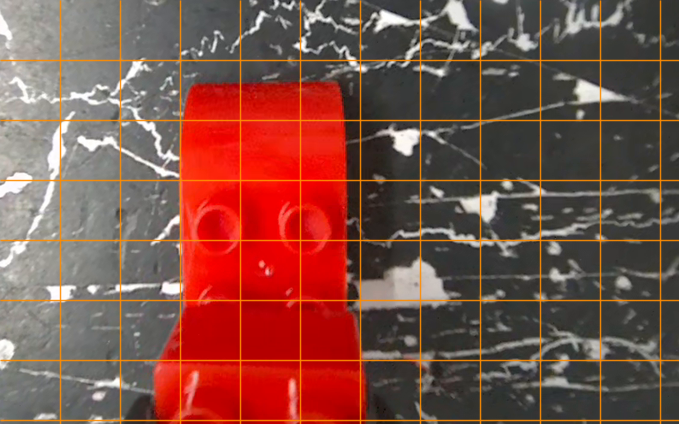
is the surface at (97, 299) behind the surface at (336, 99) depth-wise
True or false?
true
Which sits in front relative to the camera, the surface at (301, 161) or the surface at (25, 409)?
surface at (301, 161)
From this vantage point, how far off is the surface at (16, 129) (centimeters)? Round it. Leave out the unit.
12
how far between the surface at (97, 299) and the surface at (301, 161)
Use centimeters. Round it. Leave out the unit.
6
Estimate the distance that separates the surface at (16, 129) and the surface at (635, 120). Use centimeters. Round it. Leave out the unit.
14
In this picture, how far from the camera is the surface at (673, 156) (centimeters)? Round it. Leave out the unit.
13
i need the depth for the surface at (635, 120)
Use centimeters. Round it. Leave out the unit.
13
